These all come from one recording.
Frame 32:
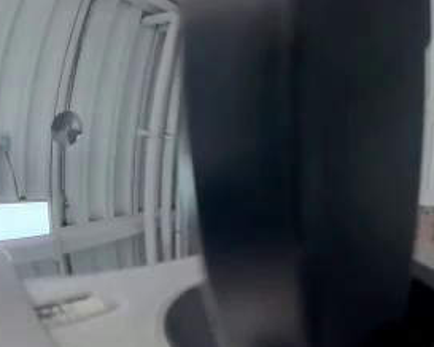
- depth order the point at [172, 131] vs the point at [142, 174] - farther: The point at [142, 174]
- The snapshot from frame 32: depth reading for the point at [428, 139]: 2 feet
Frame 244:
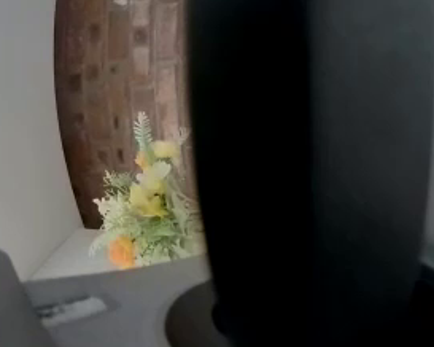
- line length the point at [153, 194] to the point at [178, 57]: 1 foot
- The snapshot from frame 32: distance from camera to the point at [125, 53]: 7 feet
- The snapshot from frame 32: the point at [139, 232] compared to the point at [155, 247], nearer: The point at [155, 247]
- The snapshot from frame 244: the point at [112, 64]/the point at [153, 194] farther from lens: The point at [112, 64]
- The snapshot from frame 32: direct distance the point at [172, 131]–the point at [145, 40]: 3 feet
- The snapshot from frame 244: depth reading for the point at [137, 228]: 1 foot
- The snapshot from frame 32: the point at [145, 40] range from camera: 7 feet
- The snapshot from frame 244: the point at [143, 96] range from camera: 2 feet
